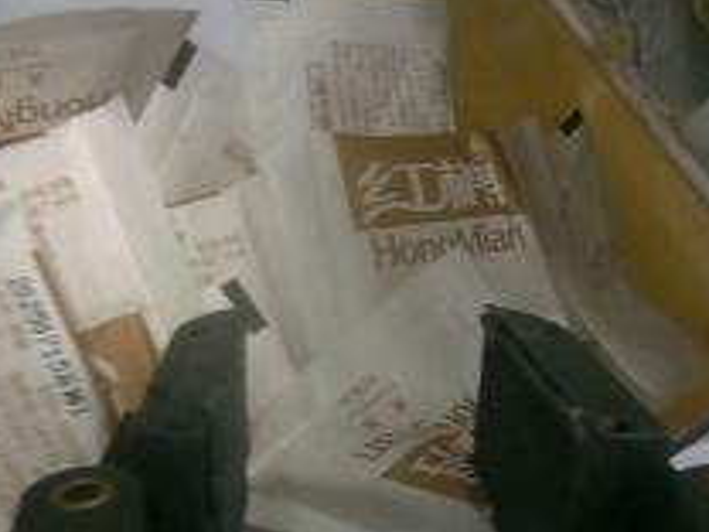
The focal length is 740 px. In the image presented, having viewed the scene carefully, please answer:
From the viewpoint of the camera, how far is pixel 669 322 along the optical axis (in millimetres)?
158

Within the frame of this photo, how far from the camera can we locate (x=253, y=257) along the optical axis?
12.7 centimetres

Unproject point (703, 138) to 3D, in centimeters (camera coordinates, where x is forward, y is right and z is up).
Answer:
(10.7, 4.8, 1.7)

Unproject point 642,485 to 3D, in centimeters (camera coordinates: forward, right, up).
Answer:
(7.0, 2.7, -2.1)

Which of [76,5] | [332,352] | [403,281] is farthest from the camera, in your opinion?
[76,5]

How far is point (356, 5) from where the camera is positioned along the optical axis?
16.0 cm

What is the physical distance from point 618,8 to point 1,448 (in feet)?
0.34

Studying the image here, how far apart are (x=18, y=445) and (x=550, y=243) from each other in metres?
0.11

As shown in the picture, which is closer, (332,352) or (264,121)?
(332,352)

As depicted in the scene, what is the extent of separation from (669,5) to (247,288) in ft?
0.24

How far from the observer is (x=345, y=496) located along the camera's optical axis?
0.09 metres

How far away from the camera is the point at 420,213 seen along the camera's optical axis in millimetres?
146

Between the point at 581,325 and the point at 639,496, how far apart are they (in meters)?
0.09

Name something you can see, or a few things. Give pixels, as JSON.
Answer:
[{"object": "white sachet", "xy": [376, 421]}]

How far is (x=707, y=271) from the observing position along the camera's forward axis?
0.15 metres

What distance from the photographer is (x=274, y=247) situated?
128mm

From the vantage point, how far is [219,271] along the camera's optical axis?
124mm

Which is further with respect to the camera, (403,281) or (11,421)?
(403,281)
